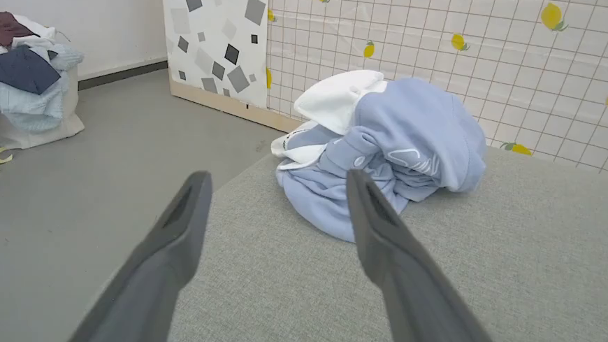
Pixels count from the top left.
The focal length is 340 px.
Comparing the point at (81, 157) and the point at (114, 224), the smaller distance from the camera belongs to the point at (114, 224).
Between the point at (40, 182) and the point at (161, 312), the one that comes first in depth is the point at (161, 312).
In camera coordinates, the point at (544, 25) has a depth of 805 mm.
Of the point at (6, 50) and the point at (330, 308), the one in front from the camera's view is the point at (330, 308).
